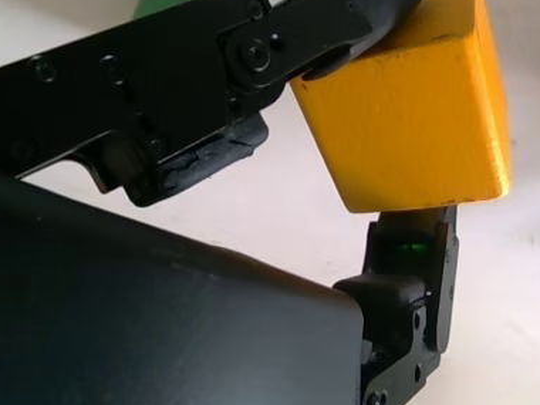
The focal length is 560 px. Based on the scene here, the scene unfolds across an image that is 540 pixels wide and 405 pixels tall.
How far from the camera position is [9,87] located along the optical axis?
74 mm

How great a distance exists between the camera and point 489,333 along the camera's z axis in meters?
0.599

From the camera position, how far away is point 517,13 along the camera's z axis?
0.646 ft

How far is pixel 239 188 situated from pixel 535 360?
481mm

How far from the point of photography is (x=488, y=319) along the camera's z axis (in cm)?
55.5

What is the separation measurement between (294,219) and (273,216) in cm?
1.6

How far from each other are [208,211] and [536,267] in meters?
0.259

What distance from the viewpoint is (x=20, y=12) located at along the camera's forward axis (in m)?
0.259

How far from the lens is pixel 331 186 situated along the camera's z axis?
0.358m

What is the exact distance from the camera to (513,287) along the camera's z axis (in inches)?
18.30

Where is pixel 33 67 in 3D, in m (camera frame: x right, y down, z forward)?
(-0.031, -0.018, 0.076)

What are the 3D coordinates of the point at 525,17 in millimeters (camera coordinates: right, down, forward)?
(96, -69, 198)

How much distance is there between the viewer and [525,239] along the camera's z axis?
38.1 centimetres

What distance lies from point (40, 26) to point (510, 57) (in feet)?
0.698

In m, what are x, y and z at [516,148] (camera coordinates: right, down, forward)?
(0.128, -0.028, 0.280)

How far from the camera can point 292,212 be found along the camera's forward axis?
40.7cm
